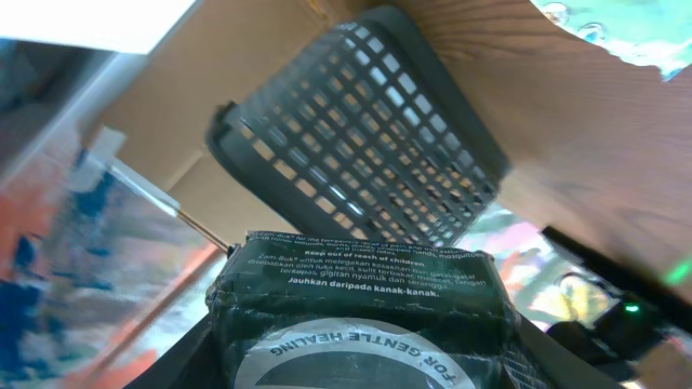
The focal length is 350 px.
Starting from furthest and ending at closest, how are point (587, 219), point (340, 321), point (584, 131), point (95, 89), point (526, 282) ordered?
1. point (526, 282)
2. point (95, 89)
3. point (587, 219)
4. point (584, 131)
5. point (340, 321)

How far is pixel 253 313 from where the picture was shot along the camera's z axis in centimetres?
6.5

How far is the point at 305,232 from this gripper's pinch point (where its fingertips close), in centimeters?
35.7

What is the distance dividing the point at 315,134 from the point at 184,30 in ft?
1.70

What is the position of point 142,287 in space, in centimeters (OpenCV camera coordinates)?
(-54.4, 25.8, 94.5)

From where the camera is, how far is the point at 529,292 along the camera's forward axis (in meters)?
1.19

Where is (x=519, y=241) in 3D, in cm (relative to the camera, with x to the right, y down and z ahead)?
(55.8, 15.3, 110.3)

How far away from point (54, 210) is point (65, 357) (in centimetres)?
44.7

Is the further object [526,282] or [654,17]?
[526,282]

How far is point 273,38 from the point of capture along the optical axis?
2.572ft

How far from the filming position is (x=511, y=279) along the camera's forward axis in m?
1.15

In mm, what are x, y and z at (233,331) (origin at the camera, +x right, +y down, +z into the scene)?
(-22, 28, 70)

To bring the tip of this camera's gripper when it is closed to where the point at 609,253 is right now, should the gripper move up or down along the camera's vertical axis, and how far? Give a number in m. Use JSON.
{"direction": "down", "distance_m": 0.050}

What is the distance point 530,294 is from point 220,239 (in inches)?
40.36

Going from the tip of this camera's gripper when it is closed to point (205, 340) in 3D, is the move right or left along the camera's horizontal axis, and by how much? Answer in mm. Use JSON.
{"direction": "left", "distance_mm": 27}

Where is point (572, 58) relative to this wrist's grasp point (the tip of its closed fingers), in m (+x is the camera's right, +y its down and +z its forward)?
(0.162, -0.129, 0.150)

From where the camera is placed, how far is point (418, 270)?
2.81 inches

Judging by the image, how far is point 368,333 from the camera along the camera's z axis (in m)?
0.06

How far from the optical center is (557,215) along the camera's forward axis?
54.7 centimetres

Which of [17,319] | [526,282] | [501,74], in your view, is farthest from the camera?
[526,282]

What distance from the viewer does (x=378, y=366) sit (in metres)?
0.07

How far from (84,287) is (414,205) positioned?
2.980ft

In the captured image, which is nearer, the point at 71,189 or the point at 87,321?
the point at 71,189

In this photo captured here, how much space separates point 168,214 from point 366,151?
650mm

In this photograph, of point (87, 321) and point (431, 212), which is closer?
point (431, 212)

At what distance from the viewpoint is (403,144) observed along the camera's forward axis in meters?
0.46

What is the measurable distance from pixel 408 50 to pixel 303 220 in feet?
0.81
